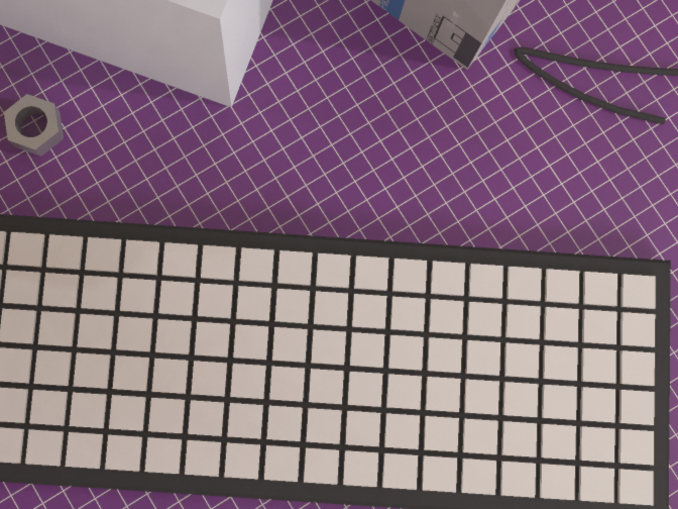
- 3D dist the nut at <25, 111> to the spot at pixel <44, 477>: 0.184m
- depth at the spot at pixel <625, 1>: 0.555m
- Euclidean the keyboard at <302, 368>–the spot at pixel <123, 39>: 0.180m
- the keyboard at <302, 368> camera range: 0.499m
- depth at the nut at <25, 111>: 0.516m
